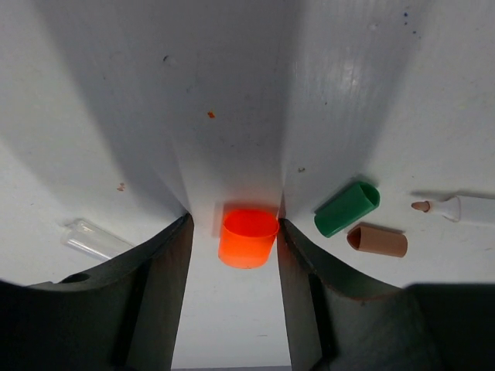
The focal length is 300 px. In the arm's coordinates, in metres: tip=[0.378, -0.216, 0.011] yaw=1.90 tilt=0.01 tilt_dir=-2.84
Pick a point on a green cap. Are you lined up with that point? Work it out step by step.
Green cap: at (347, 209)
Where the gripper would land: (234, 223)
Gap right in the image ~ 0.050 m
Gap up in the image ~ 0.020 m
Image right, in the arm's axes = (cos(yaw), sin(yaw)) = (cos(1.90), sin(1.90)) = (-0.323, 0.946)
Image up, in the arm's axes = (-sin(yaw), cos(yaw)) = (-0.946, -0.323)
Move = gap right * image right + gap up * image up = 0.050 * (-0.323, 0.946) + 0.020 * (-0.946, -0.323) = (-0.035, 0.041) m
New position = tip + move = (0.378, -0.216) + (-0.035, 0.041) = (0.343, -0.175) m
Length of the move = sqrt((-0.035)**2 + 0.041**2) = 0.054 m
Lined up (within 0.02 m)? 0.054 >= 0.02, so no
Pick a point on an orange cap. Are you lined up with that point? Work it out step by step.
Orange cap: at (247, 236)
Where the gripper would land: (234, 223)
Gap right in the image ~ 0.007 m
Gap up in the image ~ 0.011 m (as if seen from straight overhead; perspective puts the point's pixel below the landing spot)
Image right, in the arm's axes = (cos(yaw), sin(yaw)) = (cos(1.90), sin(1.90)) = (-0.323, 0.946)
Image up, in the arm's axes = (-sin(yaw), cos(yaw)) = (-0.946, -0.323)
Move = gap right * image right + gap up * image up = 0.007 * (-0.323, 0.946) + 0.011 * (-0.946, -0.323) = (-0.013, 0.003) m
New position = tip + move = (0.378, -0.216) + (-0.013, 0.003) = (0.365, -0.213) m
Length of the move = sqrt((-0.013)**2 + 0.003**2) = 0.013 m
Lined up (within 0.02 m)? 0.013 < 0.02, so yes
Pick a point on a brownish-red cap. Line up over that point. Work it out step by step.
Brownish-red cap: at (378, 240)
Where the gripper would land: (234, 223)
Gap right in the image ~ 0.074 m
Gap up in the image ~ -0.010 m
Image right, in the arm's axes = (cos(yaw), sin(yaw)) = (cos(1.90), sin(1.90)) = (-0.323, 0.946)
Image up, in the arm's axes = (-sin(yaw), cos(yaw)) = (-0.946, -0.323)
Move = gap right * image right + gap up * image up = 0.074 * (-0.323, 0.946) + (-0.010) * (-0.946, -0.323) = (-0.014, 0.073) m
New position = tip + move = (0.378, -0.216) + (-0.014, 0.073) = (0.364, -0.143) m
Length of the move = sqrt((-0.014)**2 + 0.073**2) = 0.074 m
Lined up before the move (within 0.02 m)? 0.074 >= 0.02, so no
